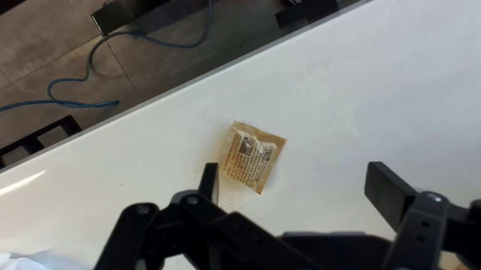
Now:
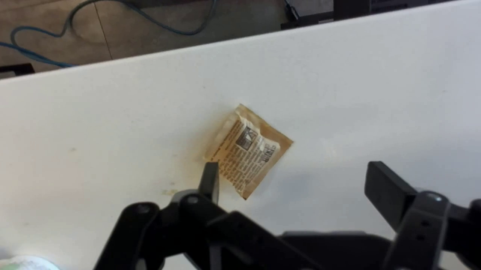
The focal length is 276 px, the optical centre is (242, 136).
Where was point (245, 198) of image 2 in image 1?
[259, 193]
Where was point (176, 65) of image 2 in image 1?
[177, 104]
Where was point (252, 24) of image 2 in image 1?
[250, 19]
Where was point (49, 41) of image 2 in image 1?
[78, 86]
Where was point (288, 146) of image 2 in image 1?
[283, 144]
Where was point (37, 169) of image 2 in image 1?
[99, 204]
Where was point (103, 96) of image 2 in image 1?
[131, 140]
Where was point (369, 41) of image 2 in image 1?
[323, 45]
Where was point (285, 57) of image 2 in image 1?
[259, 76]
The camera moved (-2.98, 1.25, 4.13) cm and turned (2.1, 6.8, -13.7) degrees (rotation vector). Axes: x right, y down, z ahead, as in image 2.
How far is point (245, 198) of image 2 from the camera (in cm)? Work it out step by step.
In image 1: (259, 193)
Lens distortion: small
With the camera's turn undone = (259, 193) rotated by (-2.1, -6.8, 13.7) degrees = (211, 202)
Parallax in x = 211 - 245 = -34 px
Pixels from centre = 211 - 242 = -31 px
Depth = (focal length × move right - pixels from centre × move ahead) / parallax = (276 × (-2.98) - (-31) × 4.13) / (-34) = (-822.48 - (-128.03)) / (-34) = -694.45 / (-34) = 20.4 cm
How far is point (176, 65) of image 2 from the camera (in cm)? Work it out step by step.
In image 1: (177, 104)
Lens distortion: small
With the camera's turn undone = (177, 104) rotated by (-2.1, -6.8, 13.7) degrees = (151, 94)
Parallax in y = 94 - 65 = 29 px
Pixels from centre = 94 - 136 = -42 px
Depth = (focal length × move down - pixels from centre × move ahead) / parallax = (276 × 1.25 - (-42) × 4.13) / 29 = (345 - (-173.46)) / 29 = 518.46 / 29 = 17.9 cm
